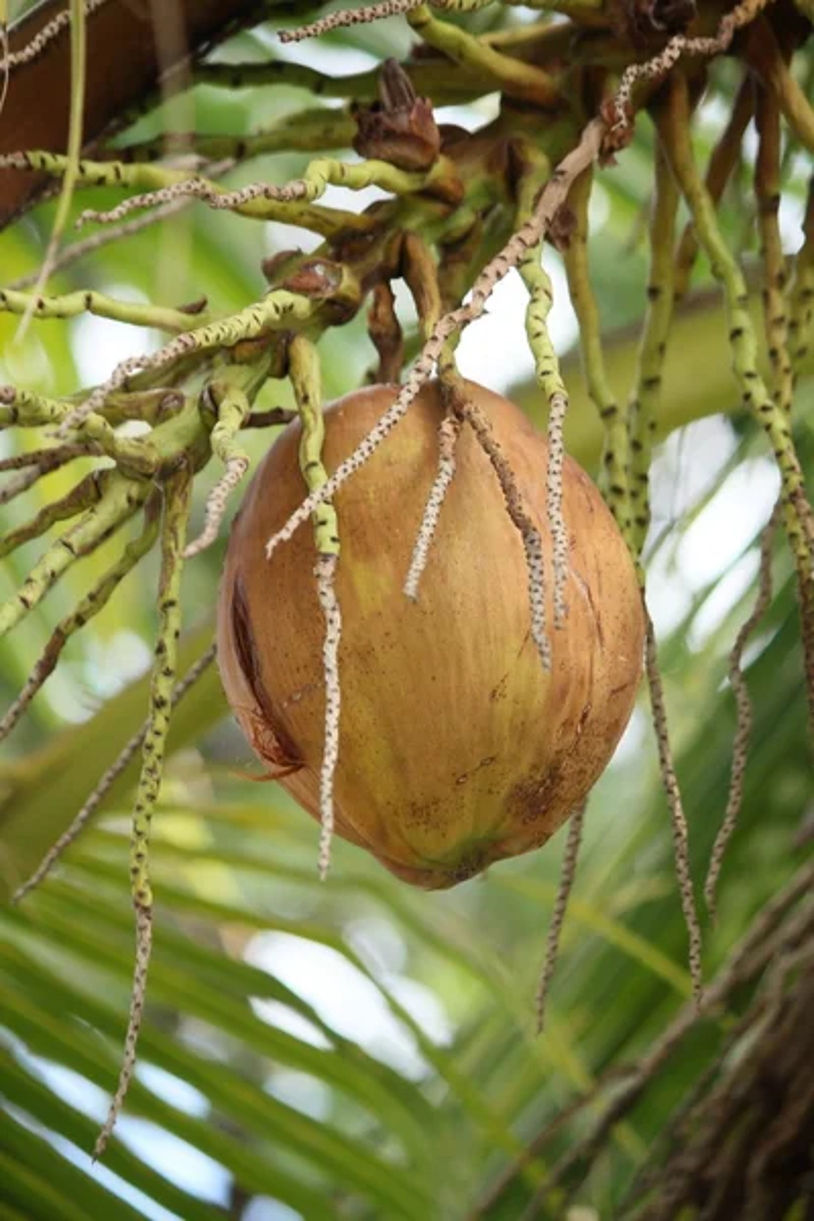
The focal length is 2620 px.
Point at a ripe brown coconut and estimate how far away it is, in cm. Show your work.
Pixel: (438, 652)
Edge pixels: (353, 395), (499, 859)
Span in the image = sqrt((499 - 353)^2 + (859 - 395)^2) = 486 px
Real span ≈ 21.8 cm
Depth = focal length * real span / span in the image = 2620 * 21.8 / 486 = 117.5 cm
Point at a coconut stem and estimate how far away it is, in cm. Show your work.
Pixel: (149, 772)
Edge pixels: (94, 1156), (180, 473)
Span in the image = sqrt((180 - 94)^2 + (1156 - 473)^2) = 688 px
Real span ≈ 29.2 cm
Depth = focal length * real span / span in the image = 2620 * 29.2 / 688 = 111.2 cm
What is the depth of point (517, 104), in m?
1.344
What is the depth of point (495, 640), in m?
1.152
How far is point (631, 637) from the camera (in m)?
1.216
